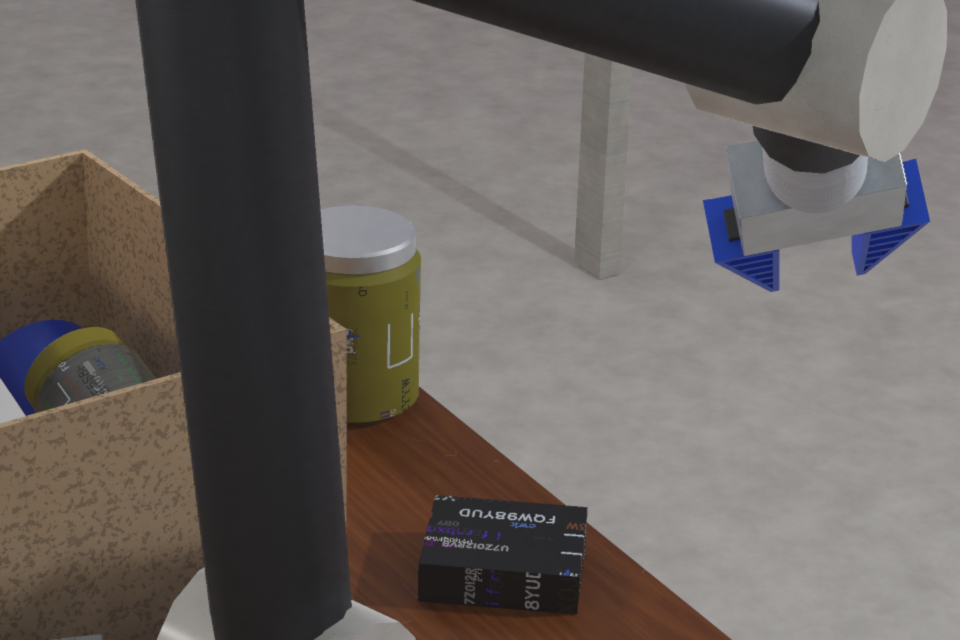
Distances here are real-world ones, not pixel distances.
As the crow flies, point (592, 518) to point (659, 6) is 188 centimetres.
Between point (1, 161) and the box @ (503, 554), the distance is 252 centimetres.
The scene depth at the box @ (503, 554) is 121 centimetres.
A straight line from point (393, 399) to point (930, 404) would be 164 centimetres long.
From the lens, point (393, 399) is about 139 centimetres away.
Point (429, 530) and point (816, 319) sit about 196 centimetres from each other.
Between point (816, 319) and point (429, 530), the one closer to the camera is point (429, 530).
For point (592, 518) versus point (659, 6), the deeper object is point (592, 518).
